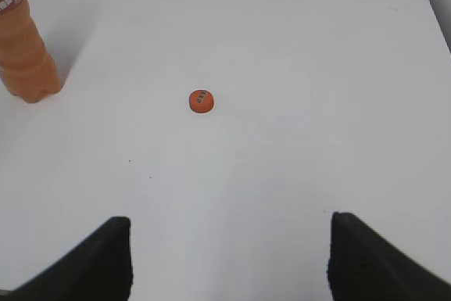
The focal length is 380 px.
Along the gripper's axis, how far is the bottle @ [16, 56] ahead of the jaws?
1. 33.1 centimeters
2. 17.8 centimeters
1

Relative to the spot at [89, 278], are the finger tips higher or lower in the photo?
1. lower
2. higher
2

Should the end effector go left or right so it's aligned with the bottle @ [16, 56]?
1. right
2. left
2

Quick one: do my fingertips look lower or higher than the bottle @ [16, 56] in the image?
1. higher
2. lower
2

